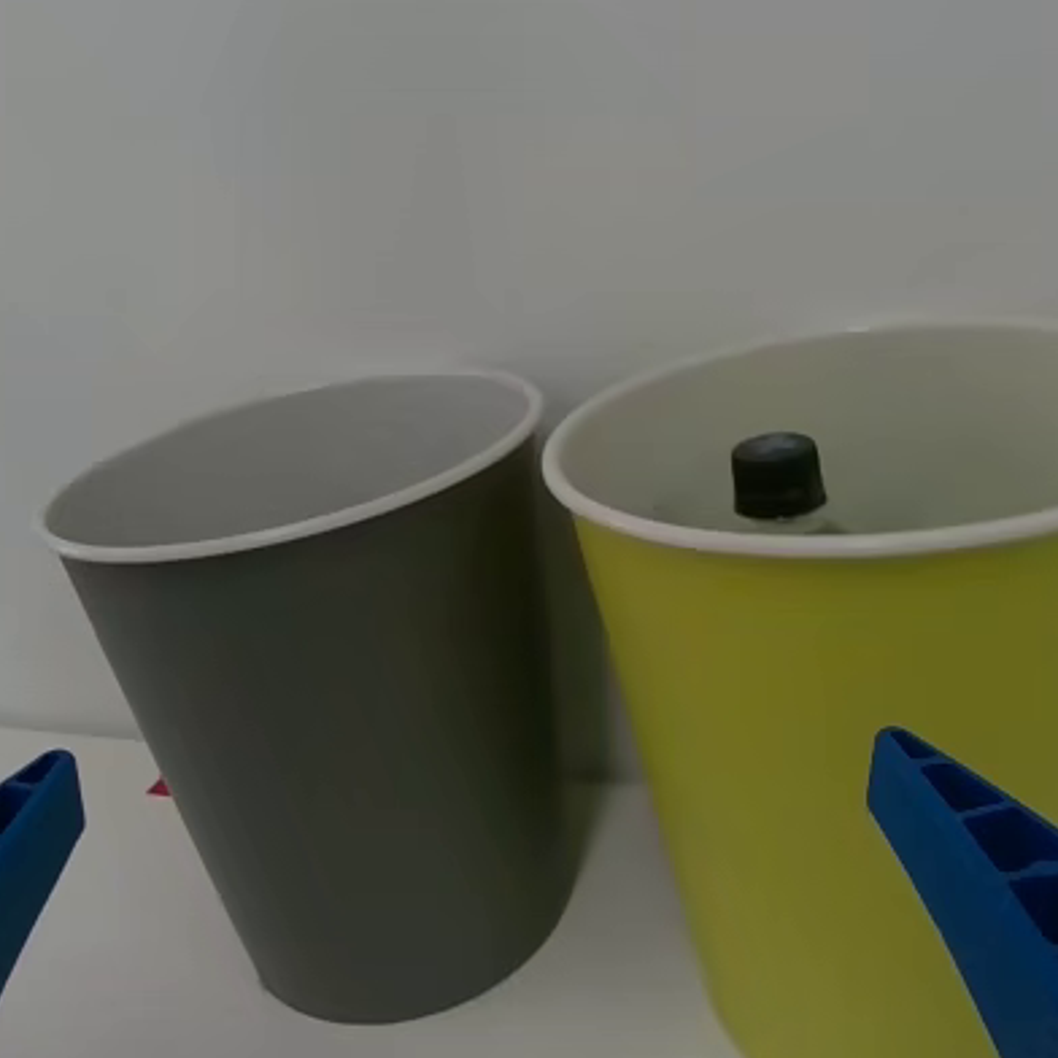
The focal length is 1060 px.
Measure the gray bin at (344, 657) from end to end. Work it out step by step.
Actual size ≈ 27.6 cm
Endpoints: (260, 403), (528, 951)
Apparent size = √((528 − 260)² + (951 − 403)²) = 610 px
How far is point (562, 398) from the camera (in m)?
0.483
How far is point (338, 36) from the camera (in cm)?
46.1
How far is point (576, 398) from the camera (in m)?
0.480
